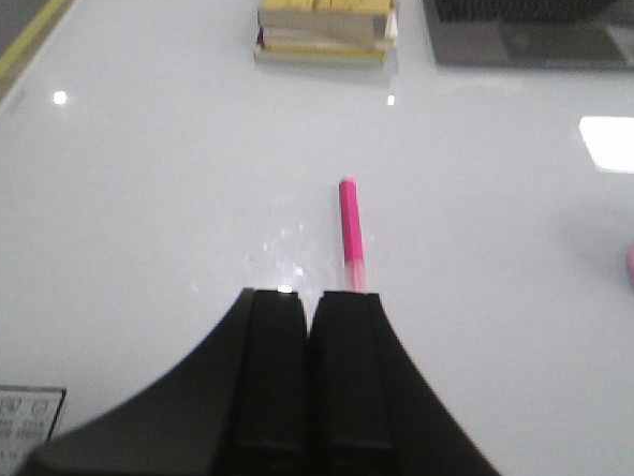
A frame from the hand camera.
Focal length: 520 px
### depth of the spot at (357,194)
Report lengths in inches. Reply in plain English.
18.5 inches.

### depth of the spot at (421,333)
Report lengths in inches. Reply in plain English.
15.2 inches.

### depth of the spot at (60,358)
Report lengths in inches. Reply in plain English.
14.4 inches.

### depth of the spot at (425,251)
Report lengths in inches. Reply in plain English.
17.0 inches.

